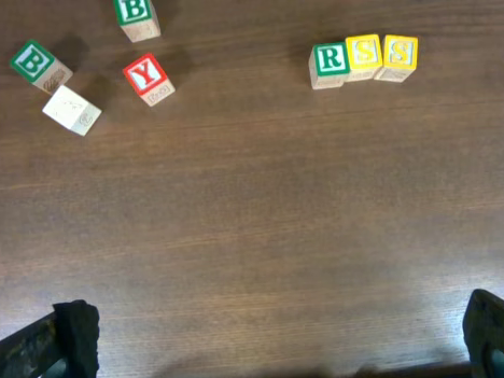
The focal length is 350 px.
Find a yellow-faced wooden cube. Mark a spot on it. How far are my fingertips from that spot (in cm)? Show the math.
Where the fingertips would meet: at (268, 318), depth ≈ 9.5 cm
Yellow-faced wooden cube: at (401, 46), depth ≈ 31.6 cm
Forward = object depth - fingertip depth = 31.6 - 9.5 = 22.1 cm
Right of the fingertips ≈ 11.8 cm
Down from the fingertips ≈ -16.8 cm
Total distance = √(forward² + right² + down²) = √(22.1² + 11.8² + (-16.8)²) = 30.2 cm
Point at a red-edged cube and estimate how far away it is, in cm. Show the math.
Location: (144, 73)
Edges: (134, 90), (163, 70)
Apparent size = √((163 - 134)² + (90 - 70)²) = 35 px
Actual size ≈ 3.0 cm
Depth = focal length × actual size / apparent size = 350 × 3.0 / 35 = 30.0 cm
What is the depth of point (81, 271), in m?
0.325
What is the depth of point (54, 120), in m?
0.334
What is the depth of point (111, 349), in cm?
32.1
